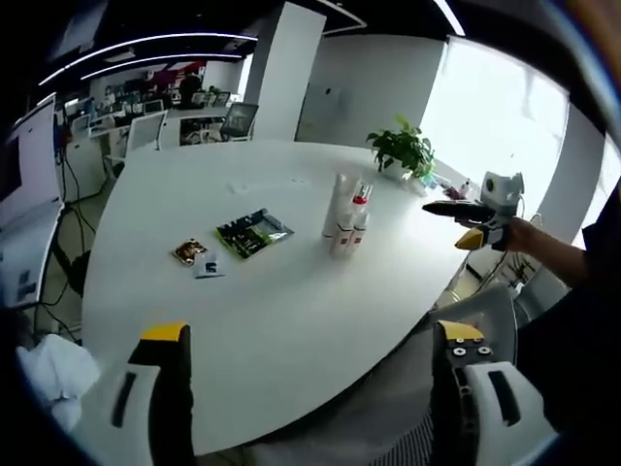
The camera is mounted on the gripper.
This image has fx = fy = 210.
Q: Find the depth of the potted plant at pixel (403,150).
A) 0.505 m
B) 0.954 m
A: B)
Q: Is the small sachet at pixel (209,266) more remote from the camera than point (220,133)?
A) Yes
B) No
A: B)
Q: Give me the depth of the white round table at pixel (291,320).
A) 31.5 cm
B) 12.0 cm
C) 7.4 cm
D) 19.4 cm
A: A)
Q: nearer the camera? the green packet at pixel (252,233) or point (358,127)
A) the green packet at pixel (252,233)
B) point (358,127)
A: A)
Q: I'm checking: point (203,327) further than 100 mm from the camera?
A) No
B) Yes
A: B)
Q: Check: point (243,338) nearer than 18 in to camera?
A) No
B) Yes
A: B)
